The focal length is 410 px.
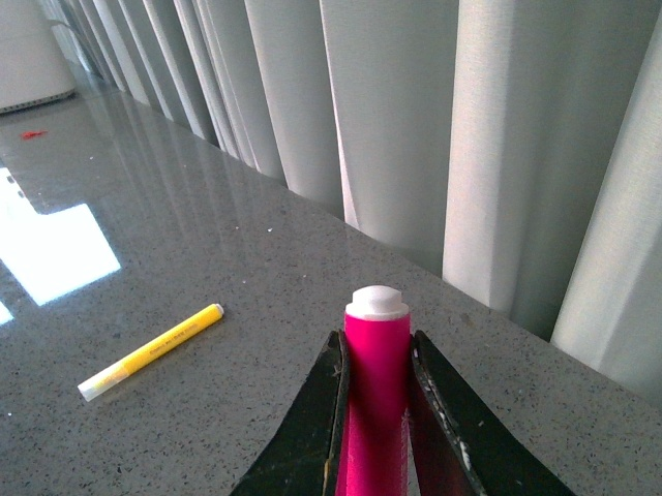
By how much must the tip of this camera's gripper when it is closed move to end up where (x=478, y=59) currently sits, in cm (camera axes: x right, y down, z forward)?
(8.7, -14.8, 16.4)

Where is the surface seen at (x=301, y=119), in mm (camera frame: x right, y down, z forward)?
(-36, -161, 494)

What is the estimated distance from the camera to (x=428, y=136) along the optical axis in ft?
1.224

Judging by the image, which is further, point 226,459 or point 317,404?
point 226,459

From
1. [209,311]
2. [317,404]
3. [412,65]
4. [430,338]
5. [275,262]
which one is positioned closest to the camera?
[317,404]

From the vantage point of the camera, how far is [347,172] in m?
0.453

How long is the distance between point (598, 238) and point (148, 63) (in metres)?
0.871

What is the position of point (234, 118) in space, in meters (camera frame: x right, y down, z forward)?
(-0.145, -0.201, 0.613)

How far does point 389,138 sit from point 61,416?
375mm

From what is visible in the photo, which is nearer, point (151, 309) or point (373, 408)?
point (373, 408)

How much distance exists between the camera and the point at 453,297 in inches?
15.85

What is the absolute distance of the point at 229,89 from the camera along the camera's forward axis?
572mm

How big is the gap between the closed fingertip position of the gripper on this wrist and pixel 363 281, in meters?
0.333

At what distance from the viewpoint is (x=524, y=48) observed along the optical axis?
25.7cm

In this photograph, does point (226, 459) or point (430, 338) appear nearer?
point (226, 459)

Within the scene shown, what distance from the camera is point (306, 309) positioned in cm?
40.5

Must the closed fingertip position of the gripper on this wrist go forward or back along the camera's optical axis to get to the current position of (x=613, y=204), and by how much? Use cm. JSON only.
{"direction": "forward", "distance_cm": 14.5}

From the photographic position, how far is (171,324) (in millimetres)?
408

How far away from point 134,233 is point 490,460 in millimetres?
581

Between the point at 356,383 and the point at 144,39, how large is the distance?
0.916 metres

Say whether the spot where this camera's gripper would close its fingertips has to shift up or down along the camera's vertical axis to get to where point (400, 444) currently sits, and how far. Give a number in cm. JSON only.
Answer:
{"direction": "down", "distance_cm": 2.1}

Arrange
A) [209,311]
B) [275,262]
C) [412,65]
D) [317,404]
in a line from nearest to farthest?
[317,404] → [412,65] → [209,311] → [275,262]

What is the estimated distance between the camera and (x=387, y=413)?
90 mm

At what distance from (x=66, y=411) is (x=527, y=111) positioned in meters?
0.429

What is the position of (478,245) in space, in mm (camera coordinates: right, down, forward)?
(127, -7, 357)

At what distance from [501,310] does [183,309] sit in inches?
12.42

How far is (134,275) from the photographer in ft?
1.585
